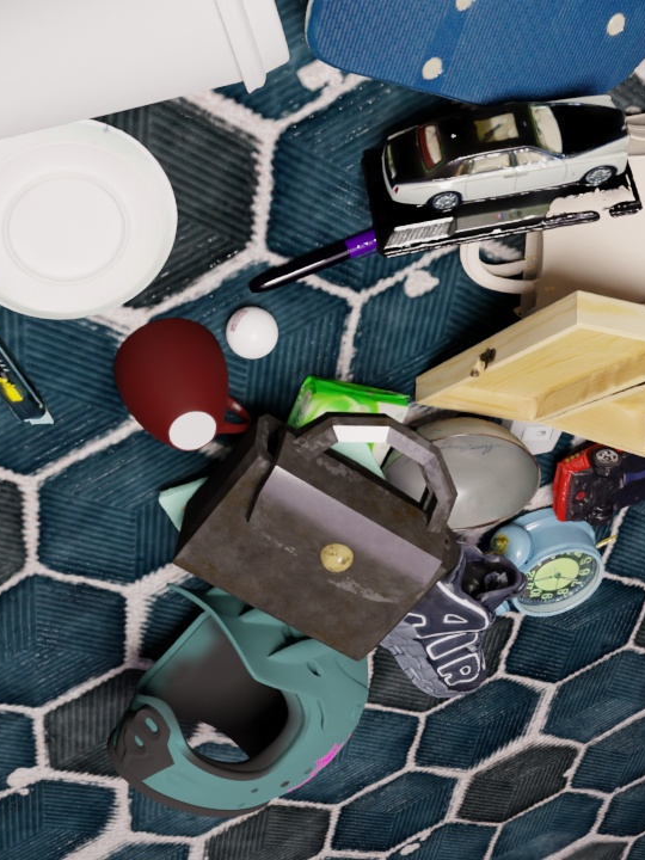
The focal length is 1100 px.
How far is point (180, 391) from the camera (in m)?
0.801
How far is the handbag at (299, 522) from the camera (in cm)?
86.5
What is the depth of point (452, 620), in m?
1.018
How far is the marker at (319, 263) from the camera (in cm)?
84.8
